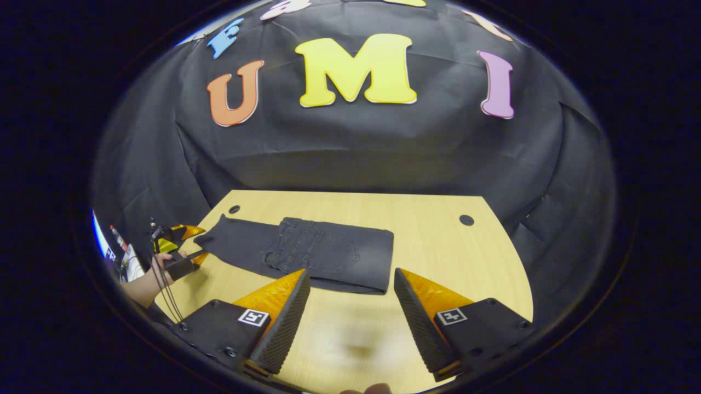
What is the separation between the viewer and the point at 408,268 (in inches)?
15.11

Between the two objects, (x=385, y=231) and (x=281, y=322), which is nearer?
(x=281, y=322)

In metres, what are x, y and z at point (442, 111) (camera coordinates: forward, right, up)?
(0.424, 0.281, 0.316)

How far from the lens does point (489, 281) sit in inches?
11.68

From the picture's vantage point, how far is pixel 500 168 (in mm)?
493

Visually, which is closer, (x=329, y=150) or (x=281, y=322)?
(x=281, y=322)

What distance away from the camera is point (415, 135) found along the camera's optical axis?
0.499 metres

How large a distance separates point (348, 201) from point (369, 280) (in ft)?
1.219

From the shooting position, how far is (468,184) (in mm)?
580

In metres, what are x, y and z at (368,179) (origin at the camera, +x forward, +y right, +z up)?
(0.644, 0.063, 0.093)

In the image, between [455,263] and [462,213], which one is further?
[462,213]

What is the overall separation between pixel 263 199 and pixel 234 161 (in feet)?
0.901

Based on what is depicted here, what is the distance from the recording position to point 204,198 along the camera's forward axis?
2.475ft

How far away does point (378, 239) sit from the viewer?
0.409 m

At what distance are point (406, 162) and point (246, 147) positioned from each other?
65.9 cm

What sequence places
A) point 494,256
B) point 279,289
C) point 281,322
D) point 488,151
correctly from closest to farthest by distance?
point 281,322
point 279,289
point 494,256
point 488,151

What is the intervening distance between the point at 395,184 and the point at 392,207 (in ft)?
0.361

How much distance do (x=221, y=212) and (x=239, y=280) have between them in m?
0.428

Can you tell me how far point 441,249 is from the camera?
42.1cm

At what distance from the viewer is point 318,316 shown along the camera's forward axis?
0.291 metres

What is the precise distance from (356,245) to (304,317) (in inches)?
8.90

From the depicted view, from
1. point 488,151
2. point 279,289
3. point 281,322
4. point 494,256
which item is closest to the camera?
point 281,322

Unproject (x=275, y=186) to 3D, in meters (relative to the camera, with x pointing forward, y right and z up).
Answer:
(0.751, -0.351, 0.076)
